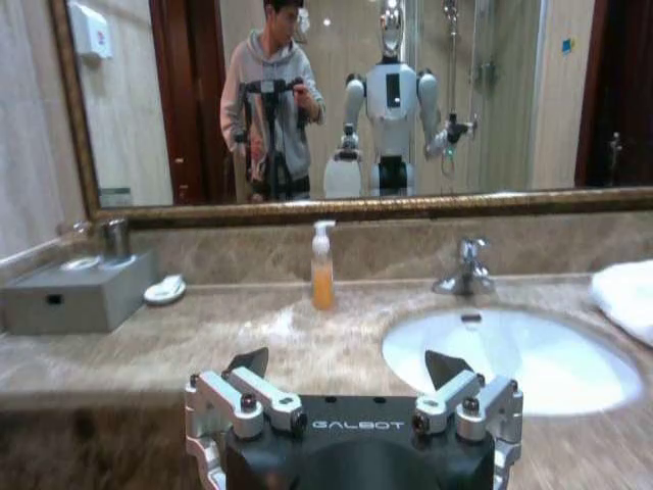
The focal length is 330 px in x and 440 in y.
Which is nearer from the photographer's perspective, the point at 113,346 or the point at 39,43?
the point at 113,346

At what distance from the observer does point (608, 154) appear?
53.71 inches

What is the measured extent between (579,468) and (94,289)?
0.684 m

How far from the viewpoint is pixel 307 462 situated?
0.092 m

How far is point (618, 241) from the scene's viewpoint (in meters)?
0.641

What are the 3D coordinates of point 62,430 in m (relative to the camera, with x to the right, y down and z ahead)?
(-0.394, 0.201, 0.480)

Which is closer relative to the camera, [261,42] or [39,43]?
[39,43]

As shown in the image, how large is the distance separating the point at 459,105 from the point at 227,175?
1584mm

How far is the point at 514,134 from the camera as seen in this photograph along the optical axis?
6.464 ft

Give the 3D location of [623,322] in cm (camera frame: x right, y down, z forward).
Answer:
(44.1, 8.5, 49.4)

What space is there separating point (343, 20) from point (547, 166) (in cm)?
145.5

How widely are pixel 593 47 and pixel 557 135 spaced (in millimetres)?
312

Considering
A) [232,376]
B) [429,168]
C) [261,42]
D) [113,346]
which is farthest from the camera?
[429,168]

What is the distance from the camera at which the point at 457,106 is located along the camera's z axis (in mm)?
2237

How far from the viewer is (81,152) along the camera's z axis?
0.666 metres

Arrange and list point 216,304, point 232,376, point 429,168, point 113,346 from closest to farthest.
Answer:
point 232,376 → point 113,346 → point 216,304 → point 429,168

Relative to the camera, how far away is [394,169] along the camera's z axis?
3.782 feet

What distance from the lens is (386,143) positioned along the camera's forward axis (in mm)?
1151

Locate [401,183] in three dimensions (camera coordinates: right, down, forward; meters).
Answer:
(0.247, -0.170, 1.158)

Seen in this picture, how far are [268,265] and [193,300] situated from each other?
0.157 m

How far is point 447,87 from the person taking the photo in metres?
2.257

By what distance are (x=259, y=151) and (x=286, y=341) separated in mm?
1017

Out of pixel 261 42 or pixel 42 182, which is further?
pixel 261 42
